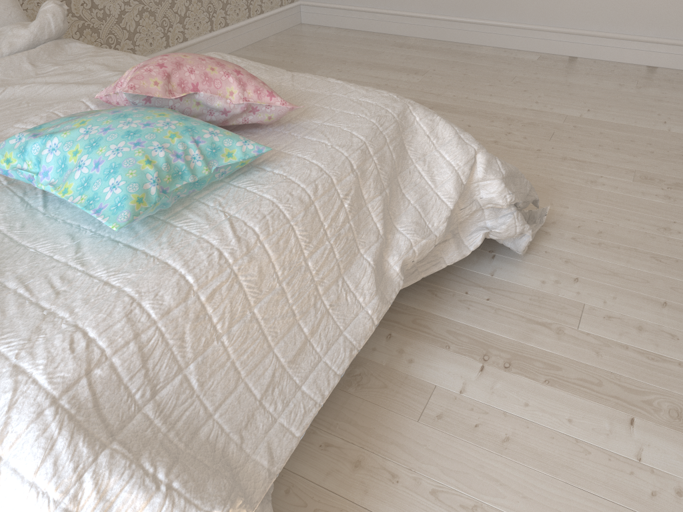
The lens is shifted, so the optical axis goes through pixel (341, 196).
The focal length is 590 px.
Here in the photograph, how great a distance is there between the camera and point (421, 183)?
1451mm

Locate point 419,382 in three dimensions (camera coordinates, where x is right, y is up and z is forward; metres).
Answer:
(0.18, -0.42, 1.34)

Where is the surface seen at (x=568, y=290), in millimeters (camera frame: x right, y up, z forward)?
(623, -257, 1615)

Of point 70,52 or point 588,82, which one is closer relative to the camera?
point 70,52

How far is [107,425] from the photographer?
2.41 ft

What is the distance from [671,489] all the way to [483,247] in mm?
820

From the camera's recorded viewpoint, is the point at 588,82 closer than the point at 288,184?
No

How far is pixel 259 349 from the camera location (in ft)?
3.17

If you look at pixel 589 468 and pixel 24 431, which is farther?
pixel 589 468

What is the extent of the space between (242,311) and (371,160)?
1.65ft

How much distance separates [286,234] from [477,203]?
674 mm

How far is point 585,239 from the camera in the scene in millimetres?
1828

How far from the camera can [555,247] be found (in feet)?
5.87

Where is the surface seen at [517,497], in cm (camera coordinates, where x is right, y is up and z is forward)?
(33, -56, 110)

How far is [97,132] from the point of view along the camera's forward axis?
1.01 metres

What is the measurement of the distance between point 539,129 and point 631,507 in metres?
1.75

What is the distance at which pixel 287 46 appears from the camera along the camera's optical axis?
374 centimetres

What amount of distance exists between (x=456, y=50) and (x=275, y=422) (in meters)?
3.08

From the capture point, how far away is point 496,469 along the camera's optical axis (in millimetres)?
1147

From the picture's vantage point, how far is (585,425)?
48.6 inches

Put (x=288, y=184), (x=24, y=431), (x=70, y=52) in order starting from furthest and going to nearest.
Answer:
1. (x=70, y=52)
2. (x=288, y=184)
3. (x=24, y=431)

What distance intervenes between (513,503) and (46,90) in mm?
1523

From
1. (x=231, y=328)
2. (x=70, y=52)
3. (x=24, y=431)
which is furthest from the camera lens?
(x=70, y=52)
